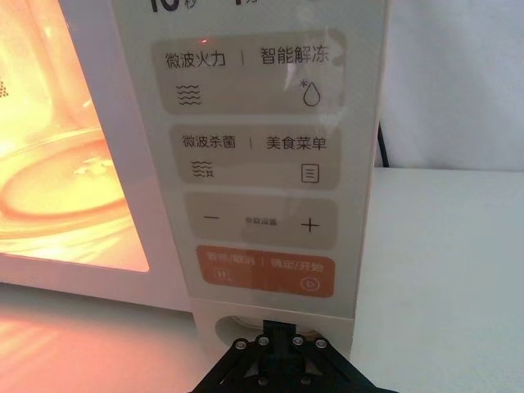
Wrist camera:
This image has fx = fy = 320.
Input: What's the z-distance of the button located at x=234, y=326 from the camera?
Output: It's roughly 16.7 cm from the lens.
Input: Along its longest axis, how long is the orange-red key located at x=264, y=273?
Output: My estimate is 5.9 cm.
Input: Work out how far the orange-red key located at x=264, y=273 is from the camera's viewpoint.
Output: The orange-red key located at x=264, y=273 sits about 13.8 cm away.
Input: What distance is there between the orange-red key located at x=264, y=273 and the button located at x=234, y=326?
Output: Roughly 4.8 cm.
